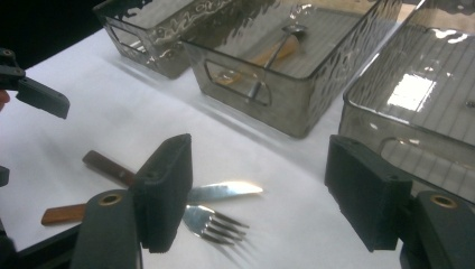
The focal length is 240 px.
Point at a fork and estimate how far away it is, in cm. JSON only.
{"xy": [212, 225], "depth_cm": 20.1}
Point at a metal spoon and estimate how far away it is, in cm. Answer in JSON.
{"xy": [292, 29], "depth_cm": 33.8}
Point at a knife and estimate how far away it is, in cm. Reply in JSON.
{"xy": [213, 193], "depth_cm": 22.2}
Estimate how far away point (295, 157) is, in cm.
23.2
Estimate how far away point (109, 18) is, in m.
0.335
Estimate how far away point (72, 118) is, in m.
0.325
